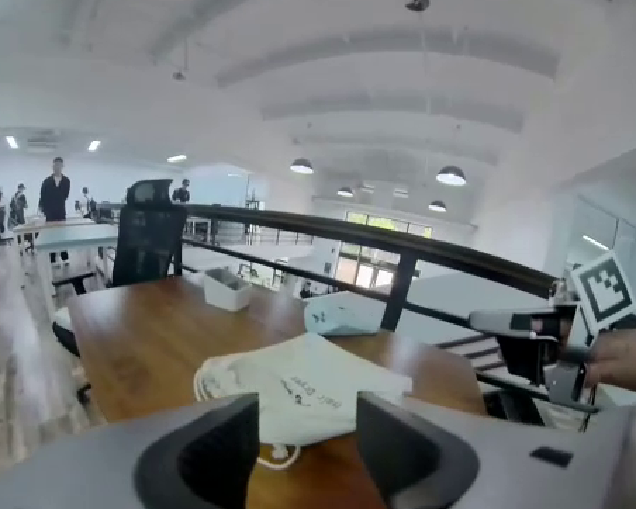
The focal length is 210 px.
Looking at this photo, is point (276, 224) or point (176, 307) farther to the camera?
point (276, 224)

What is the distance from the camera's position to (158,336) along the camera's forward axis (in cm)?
34.2

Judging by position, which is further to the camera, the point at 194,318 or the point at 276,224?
the point at 276,224

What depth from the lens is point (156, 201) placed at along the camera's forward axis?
38.47 inches

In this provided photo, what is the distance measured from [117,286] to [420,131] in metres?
5.215

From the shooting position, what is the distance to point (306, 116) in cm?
444.5

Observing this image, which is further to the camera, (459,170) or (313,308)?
(459,170)

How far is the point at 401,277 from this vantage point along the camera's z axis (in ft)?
2.295

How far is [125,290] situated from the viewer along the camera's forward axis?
1.660ft

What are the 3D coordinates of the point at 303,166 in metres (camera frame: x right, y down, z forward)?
(-0.304, -1.916, 4.548)

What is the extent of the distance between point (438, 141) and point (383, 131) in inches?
46.04

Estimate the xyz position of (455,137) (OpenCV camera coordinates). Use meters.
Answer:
(2.742, -2.452, 3.761)

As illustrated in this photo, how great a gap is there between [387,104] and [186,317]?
15.212 ft

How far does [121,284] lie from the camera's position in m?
0.933

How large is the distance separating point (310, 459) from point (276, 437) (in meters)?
0.052

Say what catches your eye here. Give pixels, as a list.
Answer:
- bag (306, 381)

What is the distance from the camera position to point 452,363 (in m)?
0.435

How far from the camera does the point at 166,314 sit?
1.425ft
